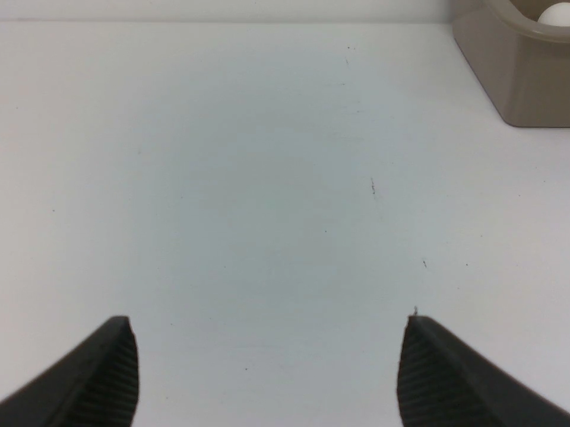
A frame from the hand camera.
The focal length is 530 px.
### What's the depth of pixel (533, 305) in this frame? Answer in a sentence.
The distance from the camera to pixel (533, 305) comes out to 29.9cm.

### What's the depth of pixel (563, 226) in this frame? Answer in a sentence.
The distance from the camera to pixel (563, 226) comes out to 34.7cm.

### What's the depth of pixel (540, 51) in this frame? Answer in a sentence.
The distance from the camera to pixel (540, 51) comes out to 36.0cm.

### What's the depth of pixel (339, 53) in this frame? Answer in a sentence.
The distance from the camera to pixel (339, 53) comes out to 50.5cm.

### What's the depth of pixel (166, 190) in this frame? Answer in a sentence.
The distance from the camera to pixel (166, 190) comes out to 35.2cm.

